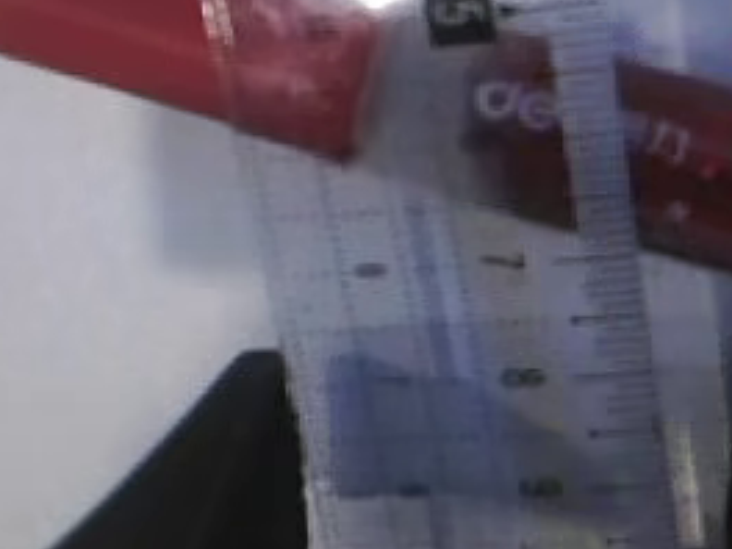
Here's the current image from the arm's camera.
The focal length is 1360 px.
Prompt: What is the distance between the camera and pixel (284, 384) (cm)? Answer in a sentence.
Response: The z-distance from the camera to pixel (284, 384) is 11.3 centimetres.

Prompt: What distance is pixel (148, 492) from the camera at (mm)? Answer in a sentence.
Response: From where the picture was taken, pixel (148, 492) is about 96 millimetres away.

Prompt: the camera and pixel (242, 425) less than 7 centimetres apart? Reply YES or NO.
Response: NO

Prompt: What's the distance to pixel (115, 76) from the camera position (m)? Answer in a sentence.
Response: From the viewpoint of this photo, pixel (115, 76) is 0.109 metres away.

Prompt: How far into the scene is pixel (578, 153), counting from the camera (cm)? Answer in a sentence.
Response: The z-distance from the camera to pixel (578, 153) is 9.7 centimetres.

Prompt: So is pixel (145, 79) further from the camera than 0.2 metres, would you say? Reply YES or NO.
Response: NO

